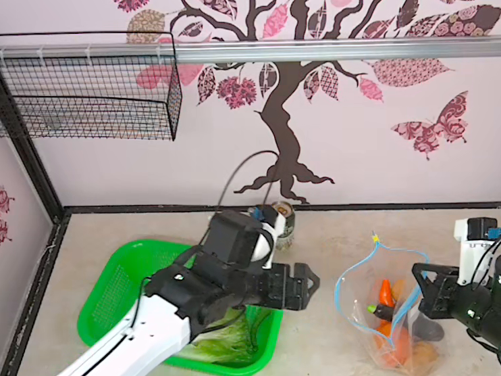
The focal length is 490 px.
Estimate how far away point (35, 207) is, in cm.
120.7
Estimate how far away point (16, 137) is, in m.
1.056
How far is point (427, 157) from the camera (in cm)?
119.3
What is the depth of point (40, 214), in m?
1.230
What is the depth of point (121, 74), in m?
0.952
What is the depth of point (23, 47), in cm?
93.4
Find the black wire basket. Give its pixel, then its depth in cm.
(18, 87), 96.5 cm
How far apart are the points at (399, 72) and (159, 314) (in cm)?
76.1
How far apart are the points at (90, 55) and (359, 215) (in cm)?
69.5
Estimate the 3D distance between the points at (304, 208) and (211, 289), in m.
0.726
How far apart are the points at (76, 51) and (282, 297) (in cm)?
62.5
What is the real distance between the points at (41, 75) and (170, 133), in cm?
29.9
